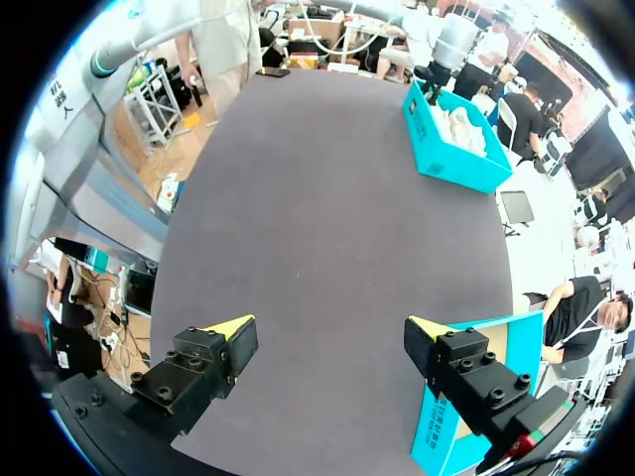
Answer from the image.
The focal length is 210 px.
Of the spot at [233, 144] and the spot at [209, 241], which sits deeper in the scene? The spot at [233, 144]
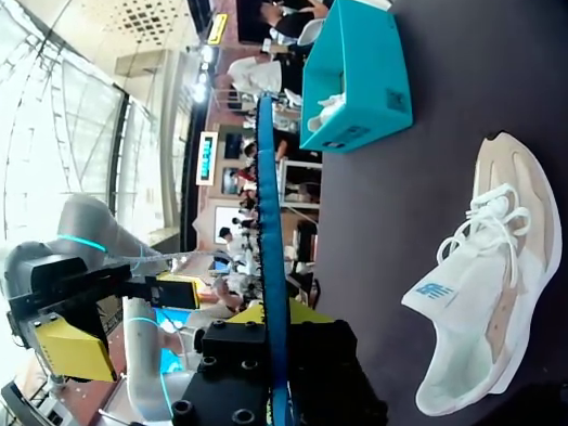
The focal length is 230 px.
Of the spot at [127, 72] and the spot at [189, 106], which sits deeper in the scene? The spot at [189, 106]
